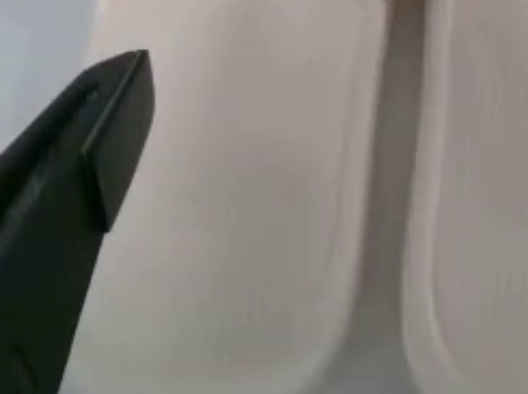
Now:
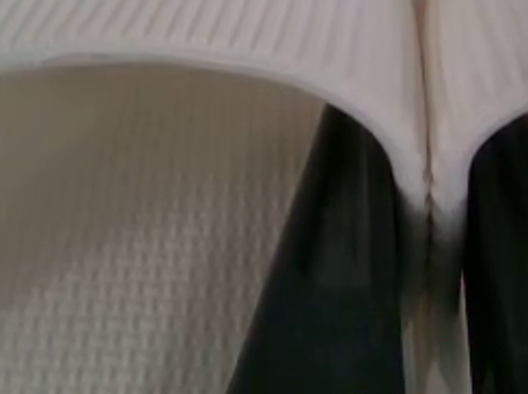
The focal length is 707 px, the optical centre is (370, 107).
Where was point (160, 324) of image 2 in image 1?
out of view
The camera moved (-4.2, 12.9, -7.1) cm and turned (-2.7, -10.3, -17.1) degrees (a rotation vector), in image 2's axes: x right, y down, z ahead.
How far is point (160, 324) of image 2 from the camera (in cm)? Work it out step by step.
In image 1: out of view, so can't triangulate
Depth ~ 20.0 cm
